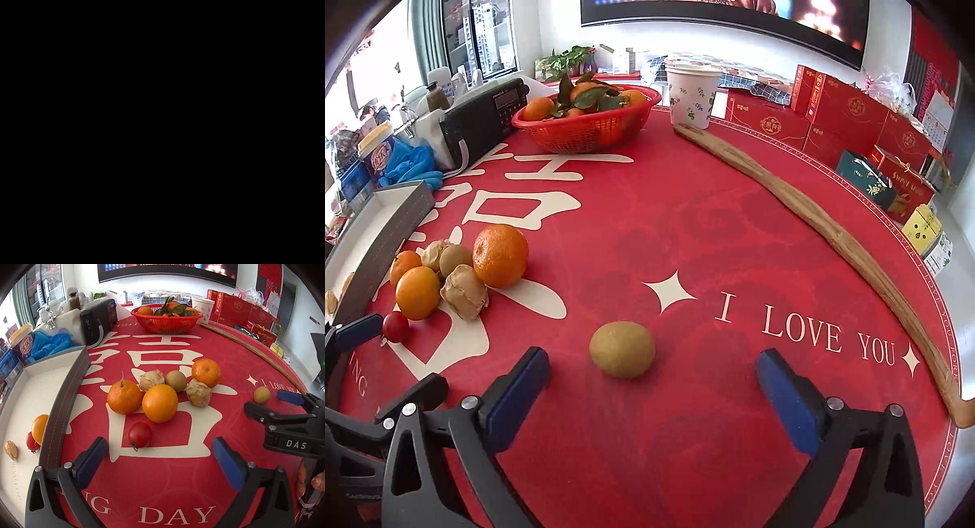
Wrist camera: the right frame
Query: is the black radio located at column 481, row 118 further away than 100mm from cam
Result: yep
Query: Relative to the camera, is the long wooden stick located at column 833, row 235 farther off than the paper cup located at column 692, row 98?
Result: nope
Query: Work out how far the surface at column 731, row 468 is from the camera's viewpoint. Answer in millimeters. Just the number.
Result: 83
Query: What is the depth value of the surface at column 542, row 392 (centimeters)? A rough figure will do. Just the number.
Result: 10
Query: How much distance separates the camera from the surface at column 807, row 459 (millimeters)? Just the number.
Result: 80
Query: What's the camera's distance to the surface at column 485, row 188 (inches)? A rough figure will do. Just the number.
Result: 8
